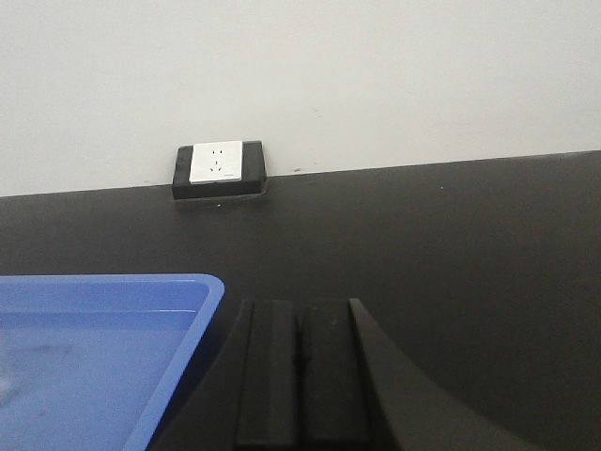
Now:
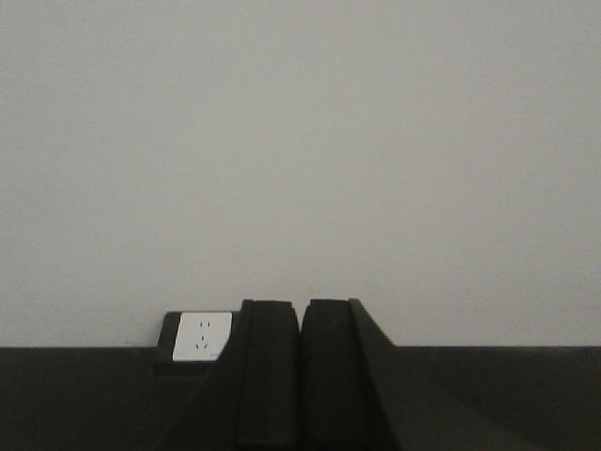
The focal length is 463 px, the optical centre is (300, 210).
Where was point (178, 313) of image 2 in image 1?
[190, 146]
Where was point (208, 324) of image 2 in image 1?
[220, 152]
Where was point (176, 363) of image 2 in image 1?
[193, 185]
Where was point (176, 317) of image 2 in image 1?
[188, 149]
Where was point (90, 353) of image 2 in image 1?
[111, 191]
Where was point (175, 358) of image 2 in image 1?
[192, 181]
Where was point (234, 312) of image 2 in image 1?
[244, 142]
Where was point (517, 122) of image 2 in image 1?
out of view
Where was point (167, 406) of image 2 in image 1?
[188, 214]
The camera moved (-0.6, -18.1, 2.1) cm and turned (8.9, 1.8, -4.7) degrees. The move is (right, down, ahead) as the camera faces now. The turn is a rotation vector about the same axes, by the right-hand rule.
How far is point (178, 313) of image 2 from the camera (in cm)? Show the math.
Same point in image 1: (190, 146)
Lens distortion: small
Corrected for the turn = (190, 146) rotated by (-8.9, -1.8, 4.7) degrees = (178, 209)
Disparity in y = 209 − 313 = -104 px
Pixels from centre = 209 − 210 = -1 px
Depth = (focal length × move down − pixels from centre × move ahead) ÷ disparity = (463 × (-18.1) − (-1) × 2.1) ÷ (-104) = (-8380.3 − (-2.1)) ÷ (-104) = -8378.2 ÷ (-104) = 80.6 cm
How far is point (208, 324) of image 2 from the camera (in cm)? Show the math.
Same point in image 1: (220, 152)
Lens distortion: small
Corrected for the turn = (220, 152) rotated by (-8.9, -1.8, 4.7) degrees = (208, 217)
Disparity in y = 217 − 324 = -107 px
Pixels from centre = 217 − 210 = 7 px
Depth = (focal length × move down − pixels from centre × move ahead) ÷ disparity = (463 × (-18.1) − 7 × 2.1) ÷ (-107) = (-8380.3 − 14.7) ÷ (-107) = -8395 ÷ (-107) = 78.5 cm
